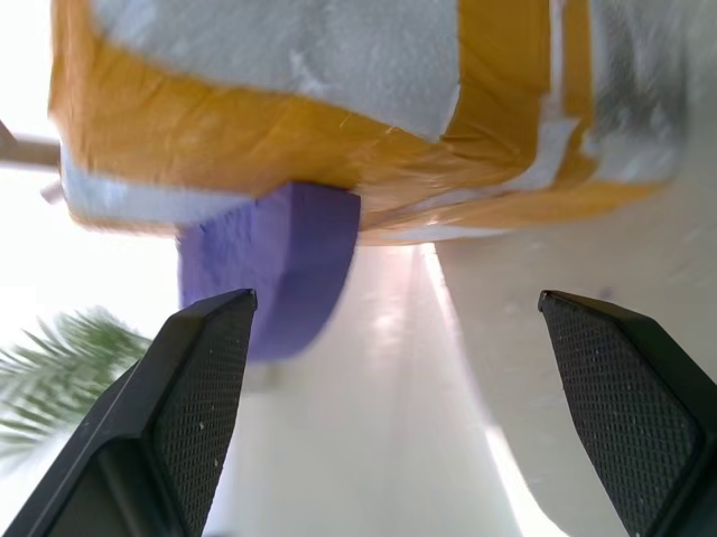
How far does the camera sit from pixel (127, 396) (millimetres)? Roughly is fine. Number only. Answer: 62
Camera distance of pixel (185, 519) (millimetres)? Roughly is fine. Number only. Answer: 65
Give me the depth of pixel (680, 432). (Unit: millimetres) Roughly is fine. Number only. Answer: 61
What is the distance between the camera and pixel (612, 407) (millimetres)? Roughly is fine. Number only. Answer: 77
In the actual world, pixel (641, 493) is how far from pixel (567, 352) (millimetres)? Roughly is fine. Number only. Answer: 30
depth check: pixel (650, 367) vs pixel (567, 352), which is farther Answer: pixel (567, 352)
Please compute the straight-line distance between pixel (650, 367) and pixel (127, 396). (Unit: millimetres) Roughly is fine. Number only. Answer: 78
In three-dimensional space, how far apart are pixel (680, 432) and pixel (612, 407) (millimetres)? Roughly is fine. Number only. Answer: 16
